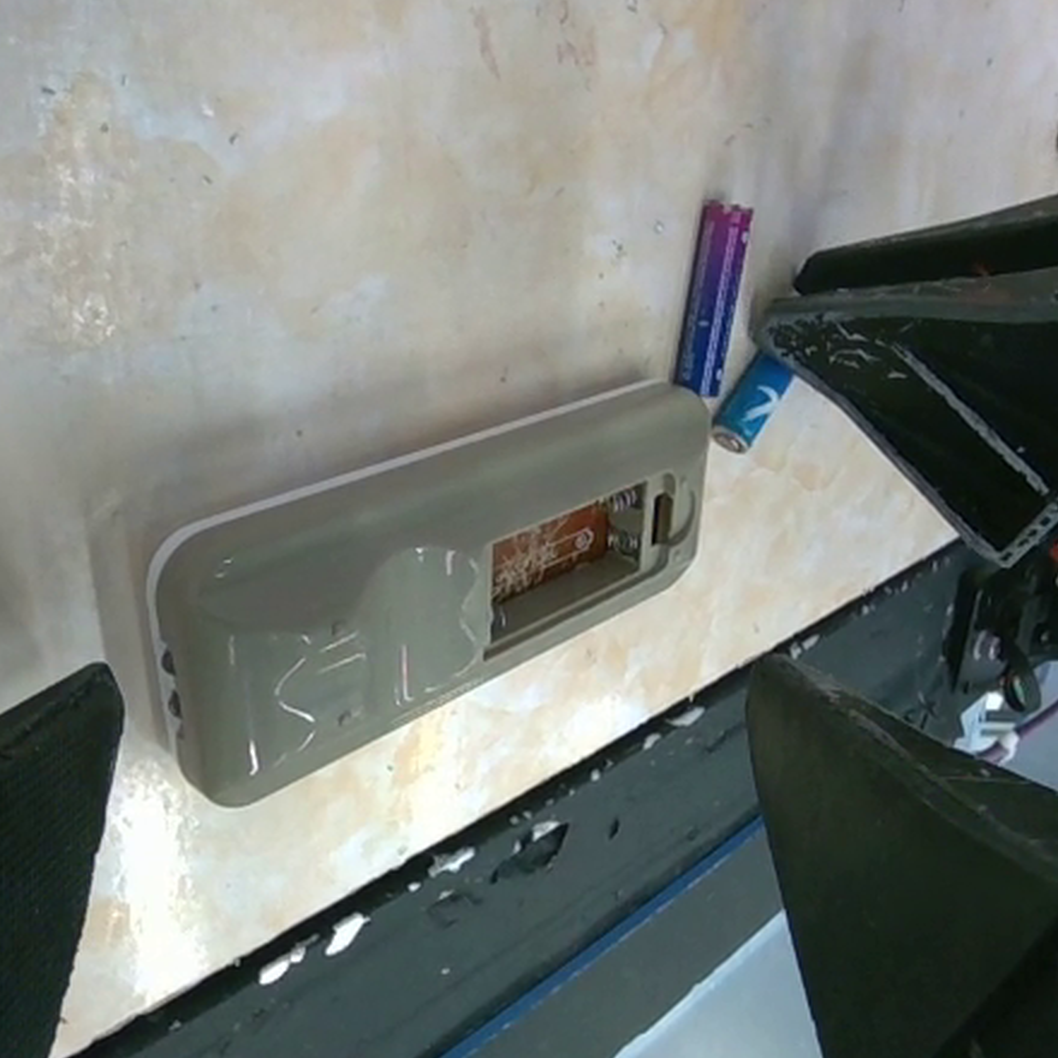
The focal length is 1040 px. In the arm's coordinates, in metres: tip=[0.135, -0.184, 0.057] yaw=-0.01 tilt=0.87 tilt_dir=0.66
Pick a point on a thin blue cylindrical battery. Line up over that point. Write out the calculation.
Thin blue cylindrical battery: at (765, 378)
Spot straight below the gripper: (325, 622)
Gap right in the image ~ 0.145 m
Gap up in the image ~ 0.016 m
Image right, in the arm's axes = (cos(yaw), sin(yaw)) = (cos(-0.01), sin(-0.01)) = (1.000, -0.010)
Image up, in the arm's axes = (-sin(yaw), cos(yaw)) = (0.010, 1.000)
Move = gap right * image right + gap up * image up = 0.145 * (1.000, -0.010) + 0.016 * (0.010, 1.000) = (0.145, 0.015) m
Target = tip + move = (0.135, -0.184) + (0.145, 0.015) = (0.280, -0.169) m
Length of the move = sqrt(0.145**2 + 0.015**2) = 0.146 m
Lined up to begin with (within 0.02 m)? 0.146 >= 0.02, so no
